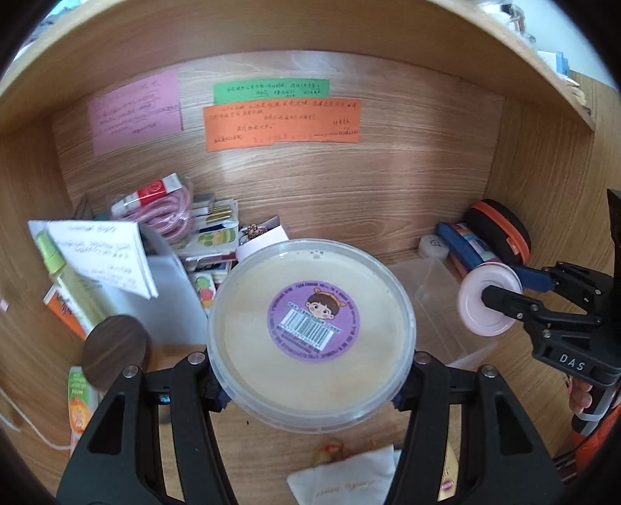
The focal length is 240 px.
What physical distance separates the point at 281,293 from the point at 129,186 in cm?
32.7

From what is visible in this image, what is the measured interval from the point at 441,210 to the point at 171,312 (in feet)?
1.612

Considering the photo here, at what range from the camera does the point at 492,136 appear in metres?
0.331

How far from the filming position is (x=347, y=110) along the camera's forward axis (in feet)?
0.916

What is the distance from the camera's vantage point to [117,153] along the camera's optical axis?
227 millimetres

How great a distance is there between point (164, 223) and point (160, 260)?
0.046 metres

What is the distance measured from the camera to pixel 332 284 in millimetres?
83

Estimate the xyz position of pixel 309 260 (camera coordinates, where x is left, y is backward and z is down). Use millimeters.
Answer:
(0, -88, 3)

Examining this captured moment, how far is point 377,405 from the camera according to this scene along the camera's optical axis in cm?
6.0

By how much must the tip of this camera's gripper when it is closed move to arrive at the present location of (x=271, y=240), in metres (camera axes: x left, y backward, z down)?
(0.048, -0.161, -0.048)

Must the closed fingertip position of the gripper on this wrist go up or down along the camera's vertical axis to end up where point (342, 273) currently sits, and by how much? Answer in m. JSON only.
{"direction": "up", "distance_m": 0.027}

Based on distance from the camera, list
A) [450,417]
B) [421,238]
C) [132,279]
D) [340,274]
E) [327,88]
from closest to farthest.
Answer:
[340,274] < [132,279] < [450,417] < [327,88] < [421,238]

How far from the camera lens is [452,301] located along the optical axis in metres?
0.280

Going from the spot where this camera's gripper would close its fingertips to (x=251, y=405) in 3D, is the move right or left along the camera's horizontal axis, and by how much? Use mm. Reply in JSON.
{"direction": "left", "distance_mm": 17}

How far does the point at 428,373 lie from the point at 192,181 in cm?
33.1

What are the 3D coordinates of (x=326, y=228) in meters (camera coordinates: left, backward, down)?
(-0.027, -0.388, -0.038)

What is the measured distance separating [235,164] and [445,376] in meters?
0.316

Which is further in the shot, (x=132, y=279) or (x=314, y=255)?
(x=132, y=279)

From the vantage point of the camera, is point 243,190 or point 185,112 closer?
point 185,112

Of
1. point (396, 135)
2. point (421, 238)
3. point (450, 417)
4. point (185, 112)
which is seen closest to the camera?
point (450, 417)

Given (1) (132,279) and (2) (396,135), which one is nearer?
(1) (132,279)

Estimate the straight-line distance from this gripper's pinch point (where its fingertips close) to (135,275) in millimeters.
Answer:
145

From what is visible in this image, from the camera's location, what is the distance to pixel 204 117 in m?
0.243

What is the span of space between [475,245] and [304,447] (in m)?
0.408

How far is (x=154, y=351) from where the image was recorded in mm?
173

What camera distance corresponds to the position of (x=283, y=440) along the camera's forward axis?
7.63 inches

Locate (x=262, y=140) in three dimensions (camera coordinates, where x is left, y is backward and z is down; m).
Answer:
(0.062, -0.282, -0.145)
